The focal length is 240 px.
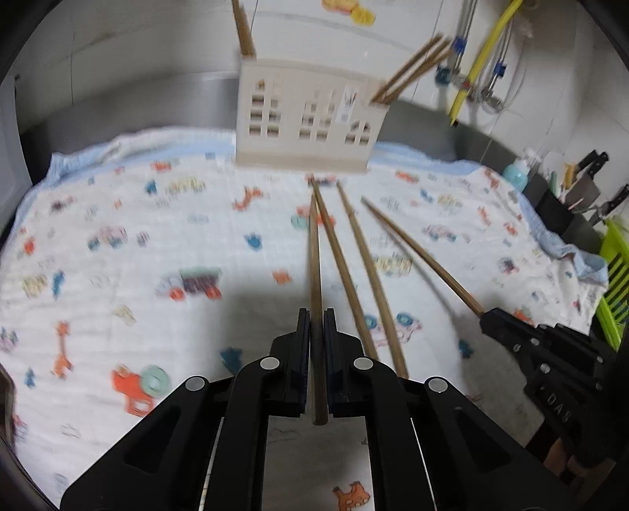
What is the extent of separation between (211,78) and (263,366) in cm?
37.7

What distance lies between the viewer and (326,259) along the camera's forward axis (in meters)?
0.211

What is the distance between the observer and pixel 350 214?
26.0 centimetres

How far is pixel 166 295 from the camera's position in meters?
0.154

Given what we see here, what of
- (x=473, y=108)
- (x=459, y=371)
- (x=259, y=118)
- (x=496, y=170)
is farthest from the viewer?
(x=496, y=170)

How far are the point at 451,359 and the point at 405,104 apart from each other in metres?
0.443

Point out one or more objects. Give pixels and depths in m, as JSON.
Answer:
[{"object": "chopstick", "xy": [315, 251], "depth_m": 0.211}]

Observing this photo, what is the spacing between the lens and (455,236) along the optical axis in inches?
11.09

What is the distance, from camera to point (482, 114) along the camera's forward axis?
451 millimetres

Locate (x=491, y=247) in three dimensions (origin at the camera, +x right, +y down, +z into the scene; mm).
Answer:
(256, -10, 287)

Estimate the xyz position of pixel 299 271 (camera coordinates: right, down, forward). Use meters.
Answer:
(-0.014, 0.013, 0.196)

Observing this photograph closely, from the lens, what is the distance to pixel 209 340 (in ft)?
0.461

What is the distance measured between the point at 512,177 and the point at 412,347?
1.728ft

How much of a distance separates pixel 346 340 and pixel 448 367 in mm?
124

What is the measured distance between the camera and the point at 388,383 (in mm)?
68

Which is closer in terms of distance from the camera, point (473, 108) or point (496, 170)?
point (473, 108)

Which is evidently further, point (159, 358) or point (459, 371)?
point (459, 371)

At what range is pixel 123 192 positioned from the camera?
21.9cm
